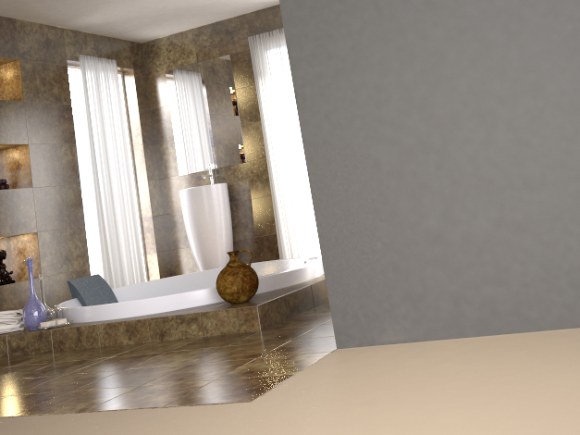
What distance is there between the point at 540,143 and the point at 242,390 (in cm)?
136

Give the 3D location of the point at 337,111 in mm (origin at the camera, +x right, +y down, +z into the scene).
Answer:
(192, -428, 3245)

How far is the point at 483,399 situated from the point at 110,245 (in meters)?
5.51

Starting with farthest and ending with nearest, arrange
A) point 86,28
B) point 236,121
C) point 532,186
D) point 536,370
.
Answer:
point 236,121 > point 86,28 > point 532,186 > point 536,370

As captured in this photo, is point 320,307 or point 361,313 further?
point 320,307

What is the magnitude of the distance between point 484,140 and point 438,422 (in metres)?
1.24

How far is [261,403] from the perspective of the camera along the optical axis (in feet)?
8.64

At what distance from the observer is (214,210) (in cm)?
754

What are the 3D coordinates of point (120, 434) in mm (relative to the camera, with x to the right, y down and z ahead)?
(-503, 628, 2563)

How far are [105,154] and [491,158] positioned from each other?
200 inches

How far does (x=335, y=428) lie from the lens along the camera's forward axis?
222 centimetres

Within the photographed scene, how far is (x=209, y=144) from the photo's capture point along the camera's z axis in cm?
792

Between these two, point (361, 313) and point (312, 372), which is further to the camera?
point (361, 313)

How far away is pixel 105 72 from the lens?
7.56 meters

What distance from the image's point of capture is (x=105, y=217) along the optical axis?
24.1 ft

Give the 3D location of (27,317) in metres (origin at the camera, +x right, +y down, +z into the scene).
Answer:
(-1.52, 0.56, 4.85)

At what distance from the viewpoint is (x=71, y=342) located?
4.70 metres

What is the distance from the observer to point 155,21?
7.41 metres

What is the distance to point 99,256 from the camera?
8214 mm

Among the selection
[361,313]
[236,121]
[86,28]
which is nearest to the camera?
[361,313]

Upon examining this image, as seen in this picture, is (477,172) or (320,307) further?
(320,307)

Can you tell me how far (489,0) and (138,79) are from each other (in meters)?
5.66

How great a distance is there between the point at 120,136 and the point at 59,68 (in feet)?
3.13
